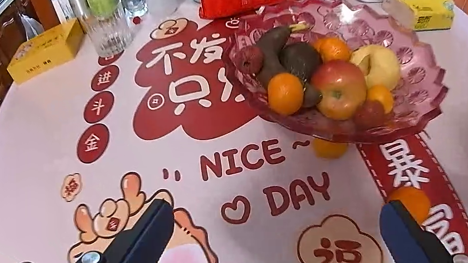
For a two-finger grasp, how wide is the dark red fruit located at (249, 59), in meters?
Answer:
Somewhere near 0.029 m.
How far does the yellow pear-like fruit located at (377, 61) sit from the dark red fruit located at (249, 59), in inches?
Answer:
roughly 5.9 in
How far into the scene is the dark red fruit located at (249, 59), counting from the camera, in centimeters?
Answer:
It's about 27.6 cm away.
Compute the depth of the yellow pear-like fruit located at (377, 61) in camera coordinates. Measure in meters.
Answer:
About 0.299 m from the camera.
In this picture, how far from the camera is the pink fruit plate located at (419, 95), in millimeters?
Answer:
It's 290 mm away.
